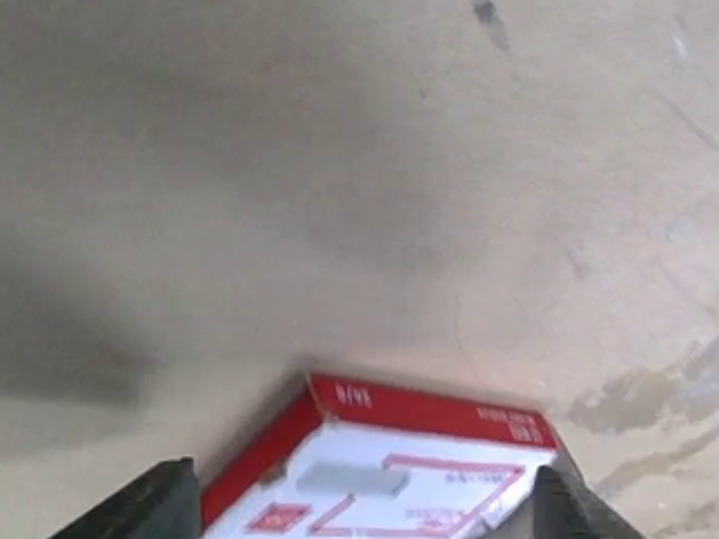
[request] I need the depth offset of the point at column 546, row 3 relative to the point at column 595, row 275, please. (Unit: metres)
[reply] about -0.052 m
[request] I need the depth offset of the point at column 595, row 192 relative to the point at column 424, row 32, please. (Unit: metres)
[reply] about 0.036 m
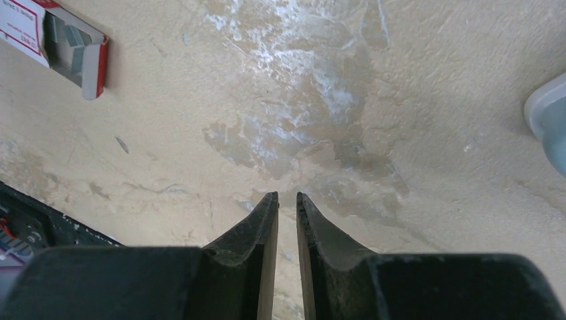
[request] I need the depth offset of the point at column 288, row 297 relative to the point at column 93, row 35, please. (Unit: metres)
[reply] about 0.086 m
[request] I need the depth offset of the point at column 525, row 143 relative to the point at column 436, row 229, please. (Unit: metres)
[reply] about -0.039 m
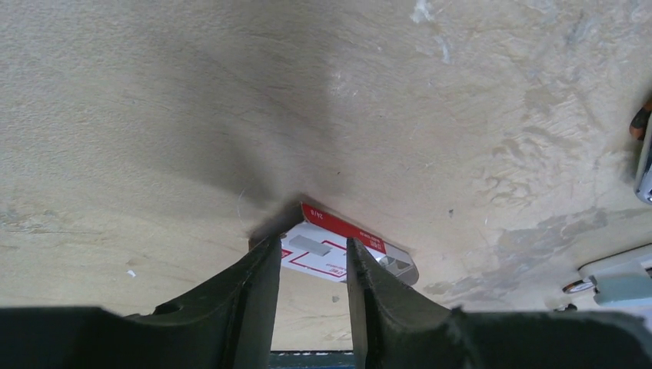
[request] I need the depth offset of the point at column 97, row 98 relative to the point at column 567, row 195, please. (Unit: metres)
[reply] about -0.101 m
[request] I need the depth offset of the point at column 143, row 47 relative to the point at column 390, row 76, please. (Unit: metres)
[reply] about -0.021 m
